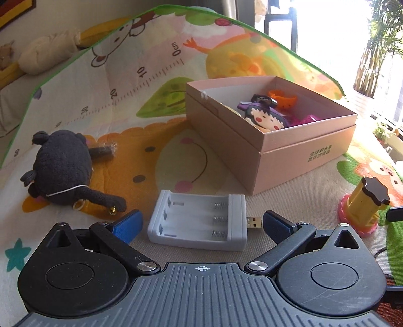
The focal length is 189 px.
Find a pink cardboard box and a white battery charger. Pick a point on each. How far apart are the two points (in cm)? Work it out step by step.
Pink cardboard box: pixel (290, 156), depth ≈ 16.4 cm
White battery charger: pixel (199, 221), depth ≈ 15.1 cm
Difference in the image plane ≈ 10.1 cm
Depth difference = 16.4 - 15.1 = 1.3 cm
Total distance = sqrt(difference in the image plane^2 + depth difference^2) = sqrt(10.1^2 + 1.3^2) = 10.2 cm
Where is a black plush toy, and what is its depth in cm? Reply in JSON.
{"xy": [63, 166], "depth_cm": 14.8}
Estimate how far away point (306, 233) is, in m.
0.080
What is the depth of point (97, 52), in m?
0.476
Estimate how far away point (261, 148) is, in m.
0.147
